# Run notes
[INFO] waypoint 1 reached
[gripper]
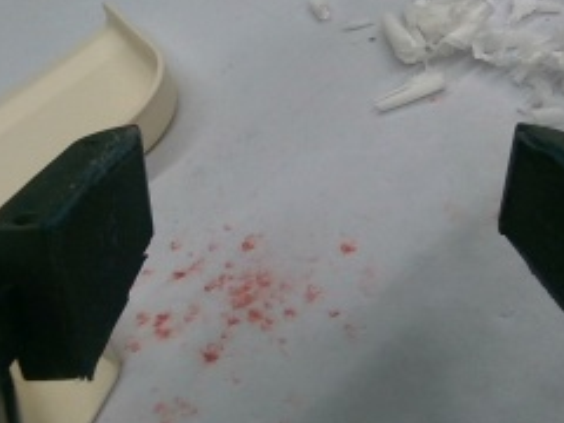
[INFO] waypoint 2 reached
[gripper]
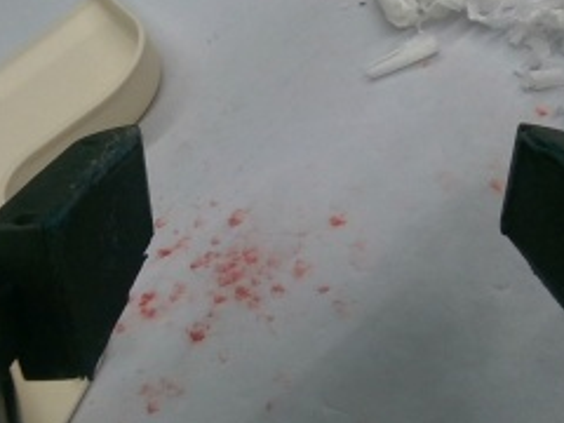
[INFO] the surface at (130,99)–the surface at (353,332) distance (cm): 12
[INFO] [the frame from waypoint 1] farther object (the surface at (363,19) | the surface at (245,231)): surface at (363,19)
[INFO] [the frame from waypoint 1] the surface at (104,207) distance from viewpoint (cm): 9
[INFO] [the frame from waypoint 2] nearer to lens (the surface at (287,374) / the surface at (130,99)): surface at (287,374)
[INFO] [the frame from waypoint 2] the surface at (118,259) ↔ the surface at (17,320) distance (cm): 2
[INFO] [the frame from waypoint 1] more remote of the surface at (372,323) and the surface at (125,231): surface at (372,323)
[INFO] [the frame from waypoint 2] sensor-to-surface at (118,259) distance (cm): 10
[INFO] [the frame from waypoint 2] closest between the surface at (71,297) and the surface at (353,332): surface at (71,297)
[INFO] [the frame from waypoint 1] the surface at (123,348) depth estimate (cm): 16
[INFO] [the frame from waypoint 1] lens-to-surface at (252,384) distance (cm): 14
